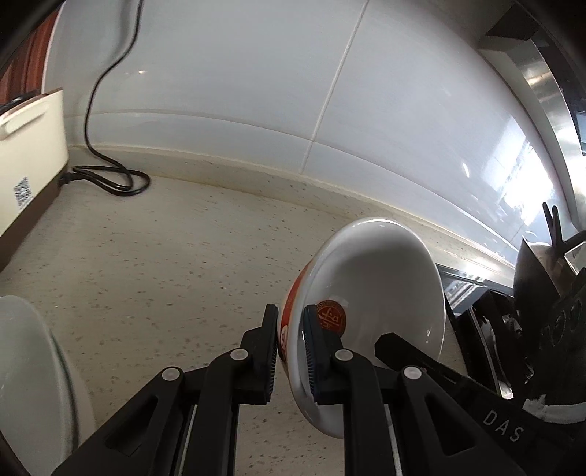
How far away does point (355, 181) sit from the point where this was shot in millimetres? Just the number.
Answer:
307
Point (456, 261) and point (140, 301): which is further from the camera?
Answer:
point (456, 261)
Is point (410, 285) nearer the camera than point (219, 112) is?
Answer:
yes
